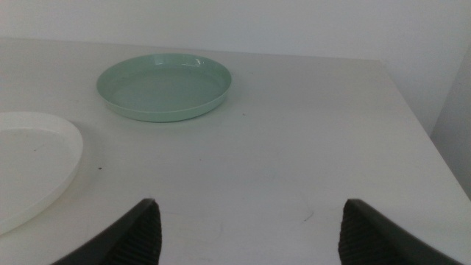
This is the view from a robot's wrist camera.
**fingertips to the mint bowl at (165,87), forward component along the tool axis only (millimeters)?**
379 mm

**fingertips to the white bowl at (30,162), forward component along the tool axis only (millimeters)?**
209 mm

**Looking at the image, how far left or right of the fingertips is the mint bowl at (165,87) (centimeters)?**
left 11.0 cm

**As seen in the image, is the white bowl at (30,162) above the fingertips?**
yes

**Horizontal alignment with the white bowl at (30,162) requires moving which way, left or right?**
left

